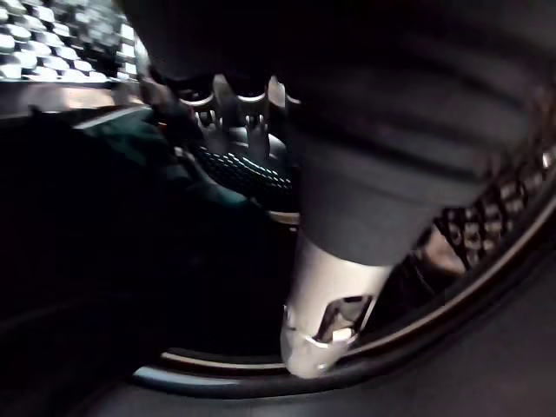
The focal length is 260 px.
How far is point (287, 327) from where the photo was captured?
8.8cm

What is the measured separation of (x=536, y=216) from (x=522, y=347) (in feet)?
0.283

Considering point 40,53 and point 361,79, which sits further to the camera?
point 40,53

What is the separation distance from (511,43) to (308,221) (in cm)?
4.9

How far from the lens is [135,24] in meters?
0.070

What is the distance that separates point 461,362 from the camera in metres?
0.170

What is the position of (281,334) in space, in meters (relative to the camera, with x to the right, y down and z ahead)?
(-0.001, 0.042, 0.093)

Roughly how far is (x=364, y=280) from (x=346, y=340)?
0.093 ft

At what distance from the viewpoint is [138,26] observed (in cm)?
6.9

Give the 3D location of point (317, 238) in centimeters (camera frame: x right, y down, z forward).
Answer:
(0.8, 0.6, 6.6)

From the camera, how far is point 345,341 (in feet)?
0.277

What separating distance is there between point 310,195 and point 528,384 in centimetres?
19.3

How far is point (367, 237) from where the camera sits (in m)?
0.060

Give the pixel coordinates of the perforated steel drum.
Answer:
(52, 44)

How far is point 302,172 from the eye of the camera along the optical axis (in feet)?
0.205

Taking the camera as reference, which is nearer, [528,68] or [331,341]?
[528,68]

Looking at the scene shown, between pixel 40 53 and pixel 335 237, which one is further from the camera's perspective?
pixel 40 53

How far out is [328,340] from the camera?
84 millimetres
